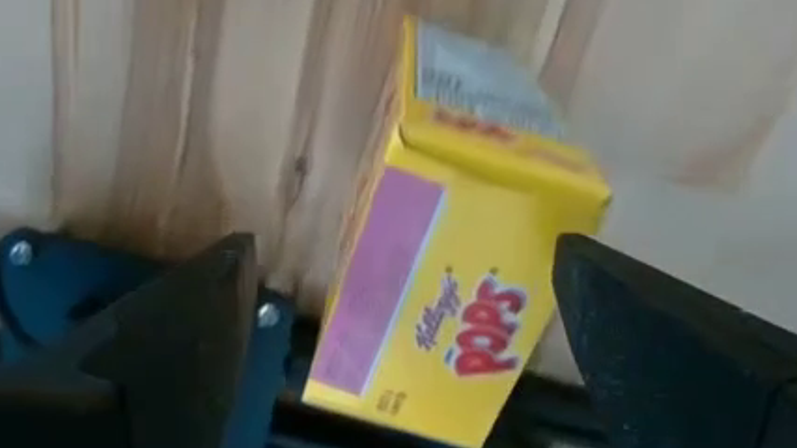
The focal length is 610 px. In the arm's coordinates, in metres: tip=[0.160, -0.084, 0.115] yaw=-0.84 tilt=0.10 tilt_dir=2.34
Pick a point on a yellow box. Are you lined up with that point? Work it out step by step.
Yellow box: pixel (476, 187)
Going straight down, the gripper lands at: (415, 235)
Gap right in the image ≈ 0.011 m
Gap up in the image ≈ 0.011 m
Image right, in the arm's axes = (cos(yaw), sin(yaw)) = (cos(-0.84), sin(-0.84)) = (0.667, -0.745)
Image up, in the arm's axes = (-sin(yaw), cos(yaw)) = (0.745, 0.667)
Move = gap right × image right + gap up × image up = 0.011 × (0.667, -0.745) + 0.011 × (0.745, 0.667) = (0.016, -0.001) m
New position = tip + move = (0.160, -0.084) + (0.016, -0.001) = (0.176, -0.085) m
Length of the move = √(0.016² + (-0.001)²) = 0.016 m
Lined up (within 0.02 m)? 0.016 < 0.02, so yes
